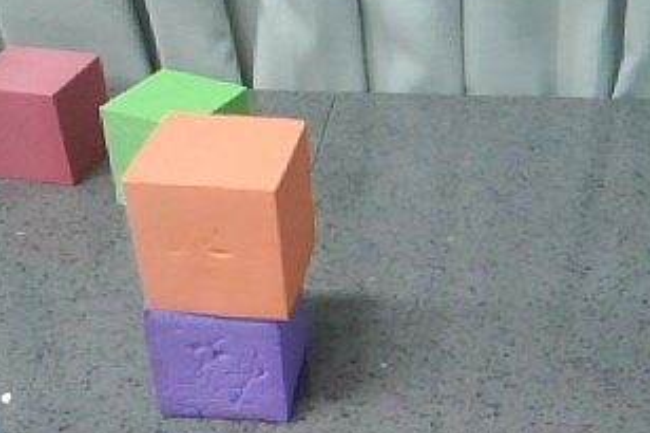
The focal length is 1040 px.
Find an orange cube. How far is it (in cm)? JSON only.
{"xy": [216, 182], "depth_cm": 39.7}
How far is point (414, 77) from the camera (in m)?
0.732
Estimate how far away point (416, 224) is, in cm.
60.2
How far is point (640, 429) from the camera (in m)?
0.465
